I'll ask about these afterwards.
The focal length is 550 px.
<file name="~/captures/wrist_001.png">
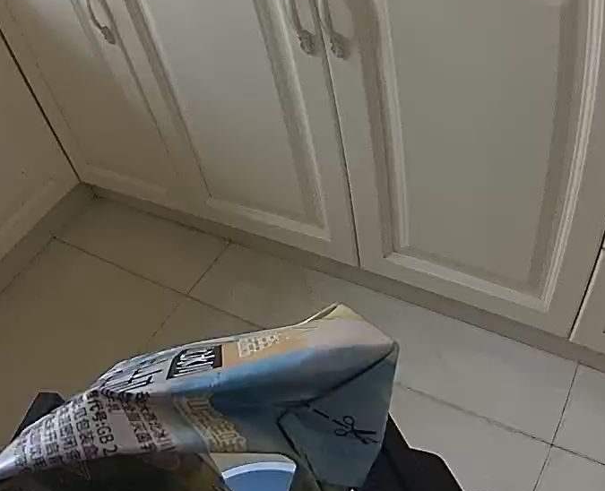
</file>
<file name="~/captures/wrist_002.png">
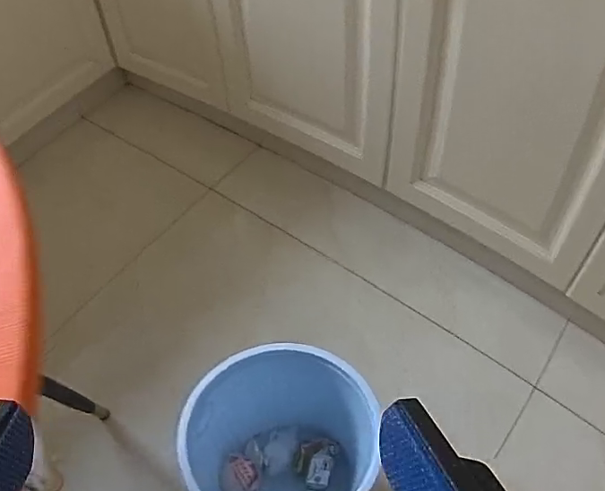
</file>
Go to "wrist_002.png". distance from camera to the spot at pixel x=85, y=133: 1317 mm.
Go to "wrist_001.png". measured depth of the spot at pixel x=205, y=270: 1181 mm.
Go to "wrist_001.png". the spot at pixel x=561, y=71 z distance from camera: 539 mm.
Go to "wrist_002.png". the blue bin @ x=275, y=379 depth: 725 mm.
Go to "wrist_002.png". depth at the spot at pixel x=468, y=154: 871 mm.
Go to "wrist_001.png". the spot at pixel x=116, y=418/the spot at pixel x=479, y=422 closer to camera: The spot at pixel x=116, y=418.
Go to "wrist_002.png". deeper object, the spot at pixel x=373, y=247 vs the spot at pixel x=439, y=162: The spot at pixel x=373, y=247.
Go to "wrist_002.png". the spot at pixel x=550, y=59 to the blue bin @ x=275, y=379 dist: 566 mm.
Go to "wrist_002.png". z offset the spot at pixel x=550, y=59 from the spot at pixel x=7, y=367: 457 mm.
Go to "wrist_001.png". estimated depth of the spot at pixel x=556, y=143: 610 mm.
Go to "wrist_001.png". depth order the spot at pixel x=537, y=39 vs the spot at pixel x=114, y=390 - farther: The spot at pixel x=537, y=39.
